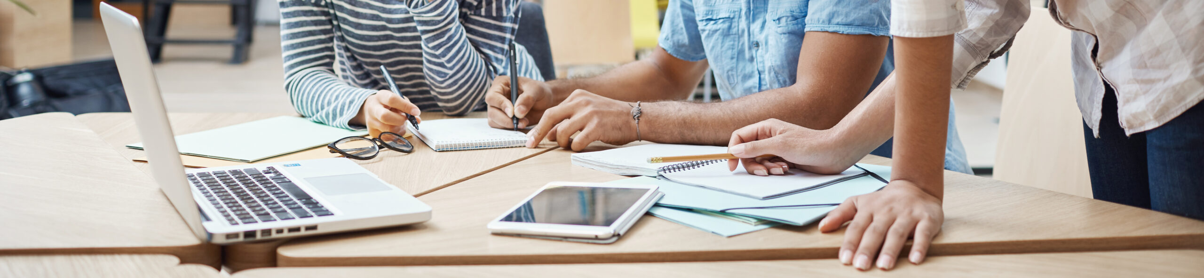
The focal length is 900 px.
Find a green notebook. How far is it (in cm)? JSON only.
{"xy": [260, 140], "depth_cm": 123.7}
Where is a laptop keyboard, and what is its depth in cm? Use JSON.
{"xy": [256, 195], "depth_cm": 86.9}
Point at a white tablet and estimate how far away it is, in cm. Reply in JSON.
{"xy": [578, 211], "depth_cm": 84.0}
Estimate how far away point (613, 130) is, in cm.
125.5
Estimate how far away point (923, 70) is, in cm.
84.7
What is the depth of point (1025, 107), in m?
1.547
